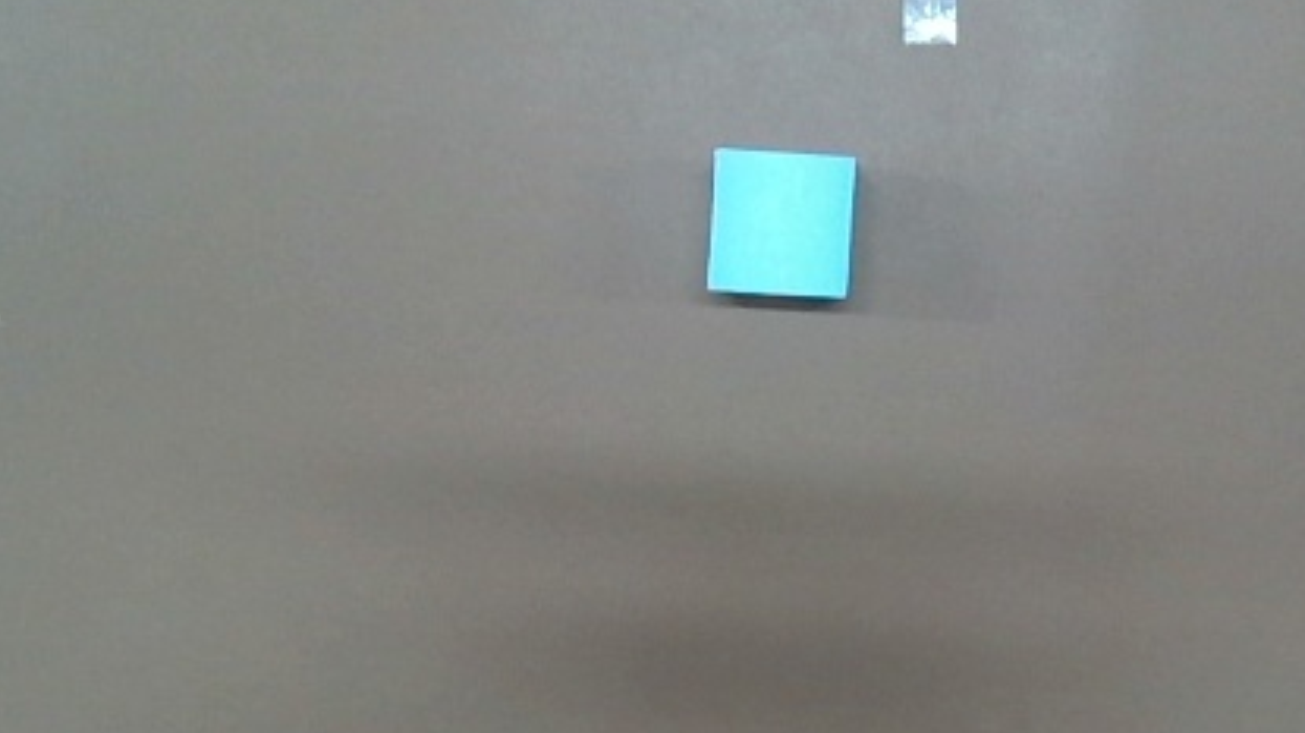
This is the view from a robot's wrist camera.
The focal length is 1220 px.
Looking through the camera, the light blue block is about fifty-three centimetres away.
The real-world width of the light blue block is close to six centimetres.
